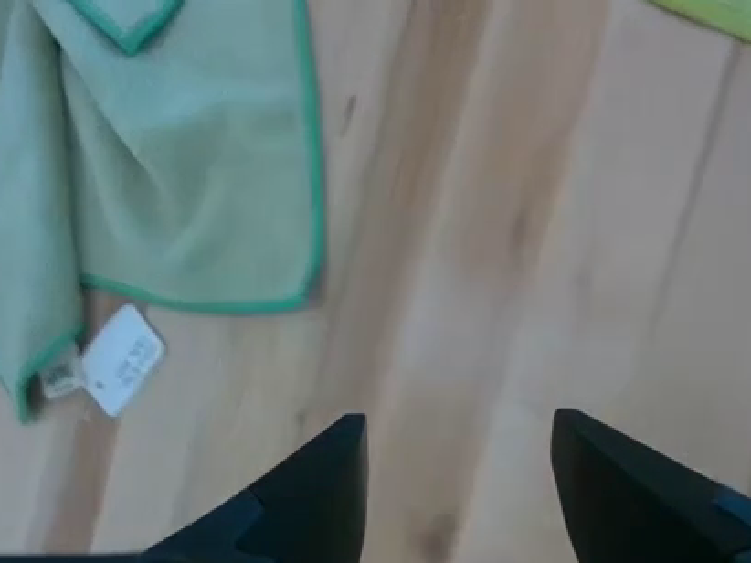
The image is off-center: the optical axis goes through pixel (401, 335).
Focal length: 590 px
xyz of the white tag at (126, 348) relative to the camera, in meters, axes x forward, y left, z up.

[0.289, 0.135, -0.006]

